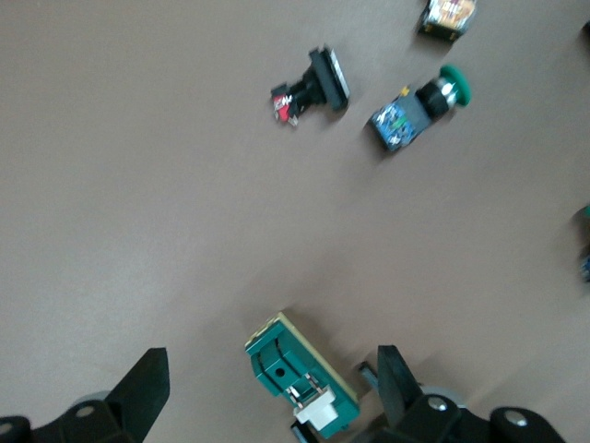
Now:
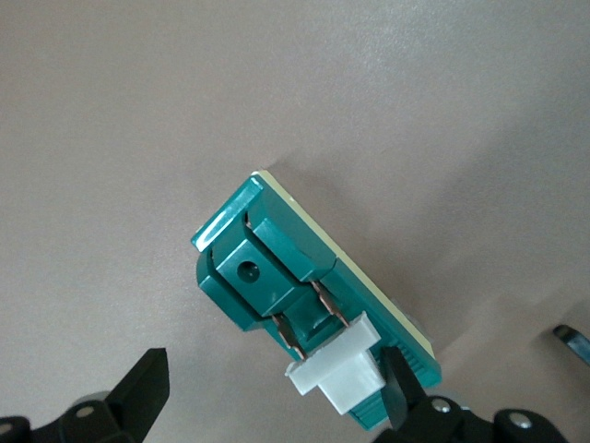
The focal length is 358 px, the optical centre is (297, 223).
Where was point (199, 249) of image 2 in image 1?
[250, 354]
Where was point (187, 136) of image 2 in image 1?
[240, 292]
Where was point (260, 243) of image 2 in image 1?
[286, 360]
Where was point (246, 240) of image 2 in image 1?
[279, 359]
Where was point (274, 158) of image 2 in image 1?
[284, 305]
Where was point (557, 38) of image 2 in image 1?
[413, 264]
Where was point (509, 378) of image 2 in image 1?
hidden
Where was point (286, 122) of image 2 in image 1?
[292, 289]
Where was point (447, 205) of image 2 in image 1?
[366, 330]
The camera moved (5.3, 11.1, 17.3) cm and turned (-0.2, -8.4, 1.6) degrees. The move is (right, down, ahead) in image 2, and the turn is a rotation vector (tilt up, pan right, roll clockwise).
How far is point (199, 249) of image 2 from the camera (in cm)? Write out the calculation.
In image 1: (250, 354)
Lens distortion: small
Without the rotation = (250, 354) rotated by (0.2, 8.4, -1.6) degrees = (306, 352)
Shift in x = 306 - 199 = 107 px
Pixels from centre = 306 - 297 = 9 px
Depth = (focal length * move right - pixels from centre * move ahead) / shift = (358 * 5.3 - 9 * 17.3) / 107 = (1897.4 - 155.7) / 107 = 1741.7 / 107 = 16.3 cm
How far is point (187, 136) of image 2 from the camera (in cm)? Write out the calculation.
In image 1: (240, 292)
Lens distortion: small
Without the rotation = (240, 292) rotated by (0.2, 8.4, -1.6) degrees = (295, 291)
Shift in y = 291 - 136 = 155 px
Pixels from centre = 291 - 223 = 68 px
Depth = (focal length * move down - pixels from centre * move ahead) / shift = (358 * 11.1 - 68 * 17.3) / 155 = (3973.8 - 1176.4) / 155 = 2797.4 / 155 = 18.0 cm
